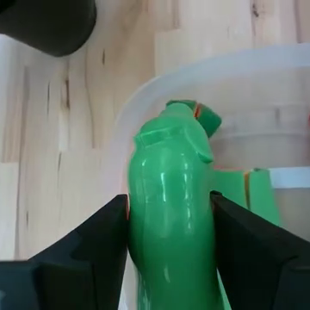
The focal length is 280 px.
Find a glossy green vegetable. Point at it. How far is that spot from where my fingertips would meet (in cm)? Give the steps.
Where the fingertips would meet: at (166, 206), depth ≈ 11.0 cm
Glossy green vegetable: at (171, 216), depth ≈ 8.3 cm
Forward = object depth − fingertip depth = 8.3 − 11.0 = -2.7 cm
Right of the fingertips ≈ -0.1 cm
Down from the fingertips ≈ -0.2 cm
Total distance = √(forward² + right² + down²) = √((-2.7)² + (-0.1)² + (-0.2)²) = 2.7 cm
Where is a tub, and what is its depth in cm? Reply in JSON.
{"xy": [254, 96], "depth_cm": 17.9}
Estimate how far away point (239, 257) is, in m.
0.077
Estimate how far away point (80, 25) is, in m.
0.223
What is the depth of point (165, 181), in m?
0.084
